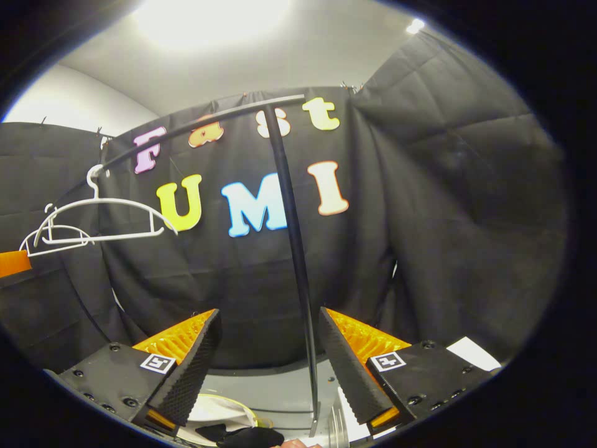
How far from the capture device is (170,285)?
88.3 centimetres

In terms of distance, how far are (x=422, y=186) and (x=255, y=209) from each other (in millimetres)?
787

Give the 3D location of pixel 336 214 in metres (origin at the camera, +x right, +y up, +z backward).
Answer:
(0.192, 0.051, -0.980)

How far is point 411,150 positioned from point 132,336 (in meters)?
2.006

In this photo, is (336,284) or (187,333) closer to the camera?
(187,333)

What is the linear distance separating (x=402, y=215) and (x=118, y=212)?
1.590m

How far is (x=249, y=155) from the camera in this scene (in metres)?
0.965

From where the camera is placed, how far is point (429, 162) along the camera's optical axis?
647 millimetres

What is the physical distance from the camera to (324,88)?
3.266ft

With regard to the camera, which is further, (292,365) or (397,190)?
(292,365)

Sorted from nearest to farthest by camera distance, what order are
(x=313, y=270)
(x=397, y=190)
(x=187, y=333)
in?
(x=187, y=333)
(x=397, y=190)
(x=313, y=270)

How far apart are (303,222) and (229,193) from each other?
1.338 feet

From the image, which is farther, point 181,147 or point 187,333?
point 181,147

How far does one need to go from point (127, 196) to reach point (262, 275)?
1.019 meters

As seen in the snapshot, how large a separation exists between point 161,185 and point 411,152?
1.314 m

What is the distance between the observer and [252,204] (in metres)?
0.960

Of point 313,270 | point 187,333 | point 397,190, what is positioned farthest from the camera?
point 313,270

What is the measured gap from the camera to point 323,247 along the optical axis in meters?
0.980

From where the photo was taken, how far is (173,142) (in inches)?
37.16

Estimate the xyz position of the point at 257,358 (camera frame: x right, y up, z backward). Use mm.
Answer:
(-220, -946, -954)

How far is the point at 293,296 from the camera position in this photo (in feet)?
3.187

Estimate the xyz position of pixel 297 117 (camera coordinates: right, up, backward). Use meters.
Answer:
(0.017, 0.687, -0.985)

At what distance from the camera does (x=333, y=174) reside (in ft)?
3.198
